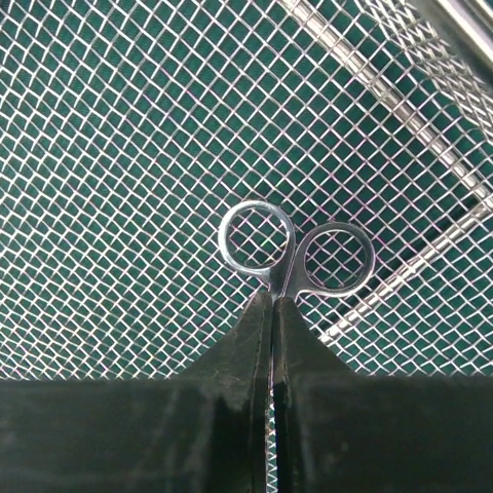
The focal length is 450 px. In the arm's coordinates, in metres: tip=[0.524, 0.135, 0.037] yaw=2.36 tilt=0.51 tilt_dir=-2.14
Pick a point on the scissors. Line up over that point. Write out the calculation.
Scissors: pixel (288, 279)
Where the gripper would land: (277, 286)
Error right in the image ≈ 0.004 m
Error up in the image ≈ 0.006 m
Image right, in the arm's axes = (cos(yaw), sin(yaw)) = (cos(2.36), sin(2.36)) = (-0.710, 0.704)
Image up, in the arm's axes = (-sin(yaw), cos(yaw)) = (-0.704, -0.710)
Move = error right × image right + error up × image up = 0.004 × (-0.710, 0.704) + 0.006 × (-0.704, -0.710) = (-0.007, -0.001) m
Goal = tip + move = (0.524, 0.135) + (-0.007, -0.001) = (0.517, 0.134) m
Length of the move = √((-0.007)² + (-0.001)²) = 0.007 m
Lined up before moving (within 0.02 m)? 0.007 < 0.02, so yes
